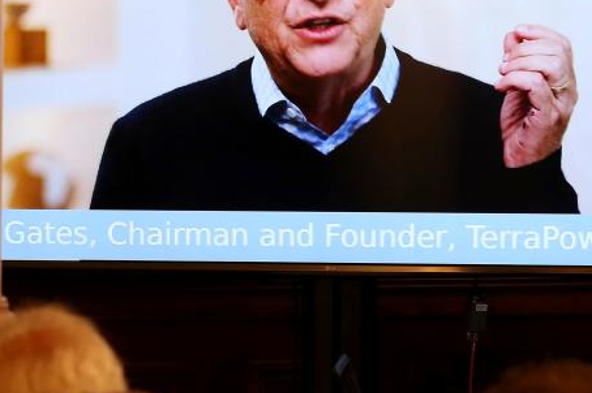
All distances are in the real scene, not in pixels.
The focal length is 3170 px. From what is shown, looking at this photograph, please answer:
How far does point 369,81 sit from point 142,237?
31.6 inches

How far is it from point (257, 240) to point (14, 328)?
4972 mm

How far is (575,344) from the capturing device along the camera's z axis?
10411 mm

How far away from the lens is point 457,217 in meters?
9.14

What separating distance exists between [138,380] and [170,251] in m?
1.01

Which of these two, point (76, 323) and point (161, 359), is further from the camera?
point (161, 359)

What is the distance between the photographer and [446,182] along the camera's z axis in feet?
30.1

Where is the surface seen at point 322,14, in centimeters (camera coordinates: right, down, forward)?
(8, -53, 924)

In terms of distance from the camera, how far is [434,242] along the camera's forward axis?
9120 millimetres

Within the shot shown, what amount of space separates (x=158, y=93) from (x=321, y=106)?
0.48 metres

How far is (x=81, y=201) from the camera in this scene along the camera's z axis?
9.23 meters

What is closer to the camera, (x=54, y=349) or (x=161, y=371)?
(x=54, y=349)

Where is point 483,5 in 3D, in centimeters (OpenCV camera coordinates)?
(54, -55, 913)

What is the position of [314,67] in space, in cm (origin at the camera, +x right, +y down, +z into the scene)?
(6, -38, 927)

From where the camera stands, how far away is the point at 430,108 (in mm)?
9206

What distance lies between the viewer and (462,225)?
29.9 ft

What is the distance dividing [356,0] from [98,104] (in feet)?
2.66

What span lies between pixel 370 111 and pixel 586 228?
0.72 meters

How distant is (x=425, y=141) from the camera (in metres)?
9.21

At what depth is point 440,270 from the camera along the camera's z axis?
9.03m

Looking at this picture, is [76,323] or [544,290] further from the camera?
[544,290]
